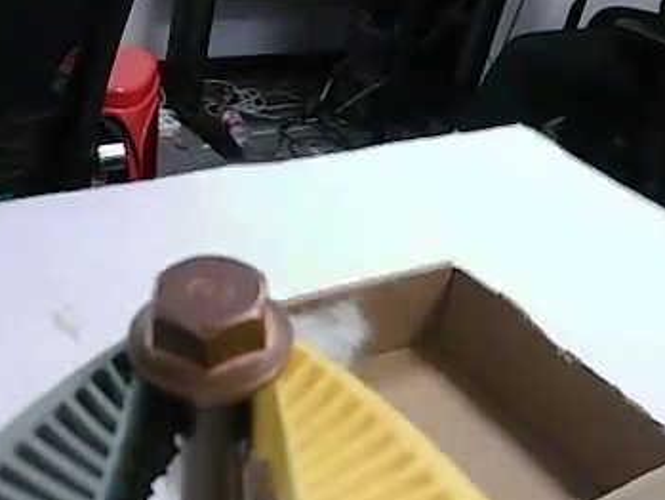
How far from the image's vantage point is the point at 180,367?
0.112 meters

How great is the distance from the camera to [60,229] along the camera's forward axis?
49.7 centimetres

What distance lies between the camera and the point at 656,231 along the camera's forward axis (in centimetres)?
66.6

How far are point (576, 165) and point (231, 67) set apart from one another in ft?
6.739

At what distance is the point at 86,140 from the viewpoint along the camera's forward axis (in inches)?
31.32

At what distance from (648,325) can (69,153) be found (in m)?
0.523

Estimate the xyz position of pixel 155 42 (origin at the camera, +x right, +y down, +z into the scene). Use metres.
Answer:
(-0.528, -0.618, 2.510)

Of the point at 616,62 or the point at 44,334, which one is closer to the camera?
the point at 44,334

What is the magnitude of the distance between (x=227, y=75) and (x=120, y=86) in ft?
4.020

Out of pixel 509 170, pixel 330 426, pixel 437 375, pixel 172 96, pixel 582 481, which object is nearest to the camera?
pixel 330 426

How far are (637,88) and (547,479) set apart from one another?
1572 mm

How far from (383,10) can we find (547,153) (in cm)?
214.4

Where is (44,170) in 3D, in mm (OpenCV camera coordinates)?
(-274, -75, 797)

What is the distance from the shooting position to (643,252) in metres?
0.630

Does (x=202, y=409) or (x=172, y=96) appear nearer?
(x=202, y=409)

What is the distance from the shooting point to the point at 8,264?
45.8 centimetres

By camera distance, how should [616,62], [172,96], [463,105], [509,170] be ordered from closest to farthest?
[509,170] < [616,62] < [463,105] < [172,96]

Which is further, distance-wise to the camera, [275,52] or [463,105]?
[275,52]

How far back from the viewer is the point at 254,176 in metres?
0.608

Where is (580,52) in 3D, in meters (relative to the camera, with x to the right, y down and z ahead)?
(0.526, -0.422, 1.874)

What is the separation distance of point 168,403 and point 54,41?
2.114 feet

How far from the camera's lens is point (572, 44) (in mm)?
1895

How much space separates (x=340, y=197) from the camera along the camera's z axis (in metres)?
0.611
